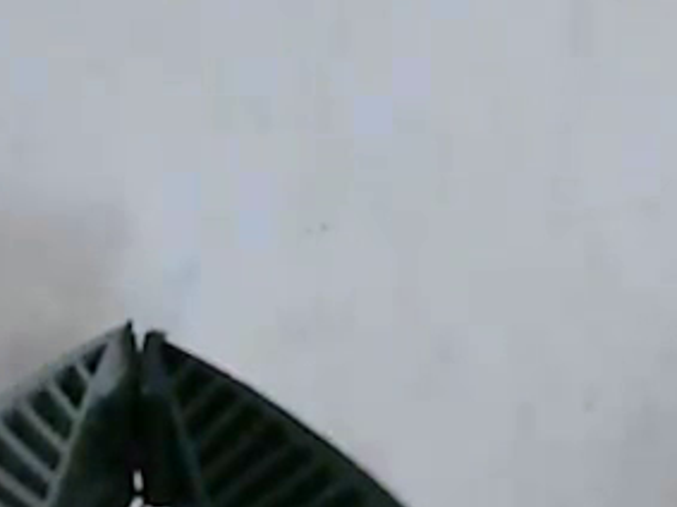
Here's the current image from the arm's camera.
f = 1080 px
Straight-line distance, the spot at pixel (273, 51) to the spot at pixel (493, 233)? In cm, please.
4.1 centimeters
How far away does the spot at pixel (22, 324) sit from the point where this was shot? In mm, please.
142 millimeters
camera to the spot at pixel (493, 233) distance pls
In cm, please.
15.7 centimeters
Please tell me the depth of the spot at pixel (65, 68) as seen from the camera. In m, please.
0.148 meters
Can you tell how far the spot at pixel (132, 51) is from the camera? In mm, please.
150 millimeters
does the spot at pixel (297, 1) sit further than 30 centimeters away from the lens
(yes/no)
no
